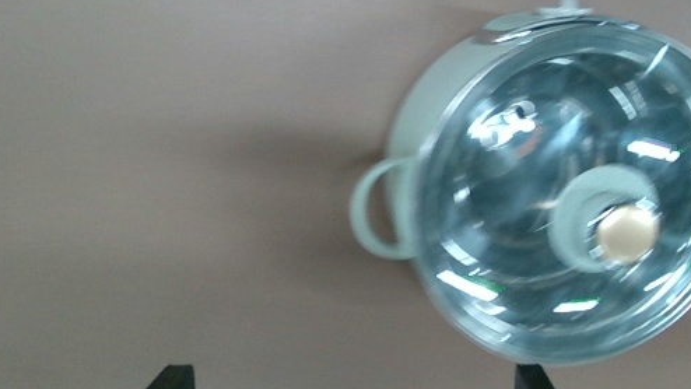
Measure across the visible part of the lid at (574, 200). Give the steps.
Real size ≈ 23.7 cm
Endpoints: (480, 343), (679, 45)
Size in pixels = √((679 - 480)² + (343 - 45)²) = 358 px
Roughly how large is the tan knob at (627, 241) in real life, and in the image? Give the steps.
Real size ≈ 3.5 cm
Endpoints: (627, 204), (627, 263)
Size in pixels = 263 - 204 = 59 px
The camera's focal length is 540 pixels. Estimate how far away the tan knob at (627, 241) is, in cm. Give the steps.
Depth = focal length · real size / size in pixels = 540 · 3.5 / 59 = 32.0 cm
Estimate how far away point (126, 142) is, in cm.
44.2
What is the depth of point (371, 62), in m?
0.455
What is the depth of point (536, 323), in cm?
38.0
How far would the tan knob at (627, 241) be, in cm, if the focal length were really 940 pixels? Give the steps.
Depth = focal length · real size / size in pixels = 940 · 3.5 / 59 = 55.8 cm
